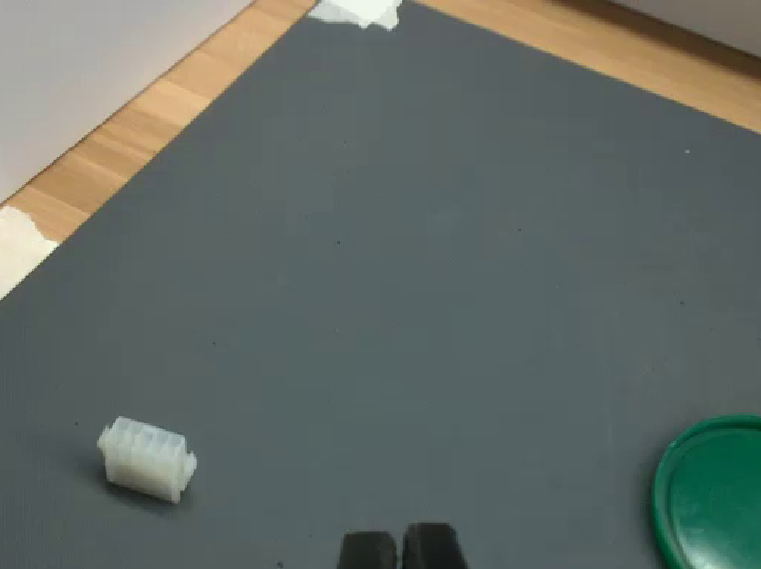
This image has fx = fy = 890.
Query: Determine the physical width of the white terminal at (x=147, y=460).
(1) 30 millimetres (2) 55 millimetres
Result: 1
